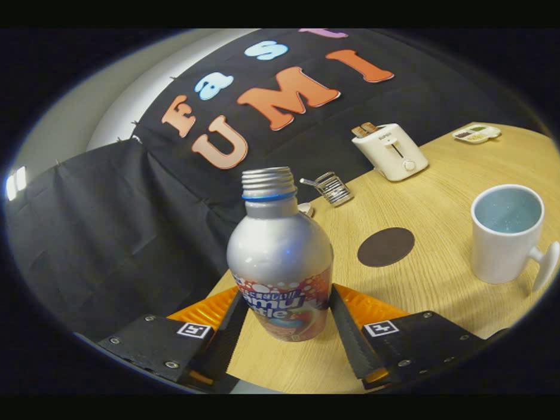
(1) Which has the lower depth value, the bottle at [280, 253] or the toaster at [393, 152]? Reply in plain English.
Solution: The bottle sits closer.
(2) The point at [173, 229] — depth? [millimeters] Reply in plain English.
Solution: About 1131 mm.
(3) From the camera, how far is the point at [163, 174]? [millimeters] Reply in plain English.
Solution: The point at [163, 174] sits about 1156 mm away.
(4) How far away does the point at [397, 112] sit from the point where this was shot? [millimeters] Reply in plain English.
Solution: The depth is 601 mm.
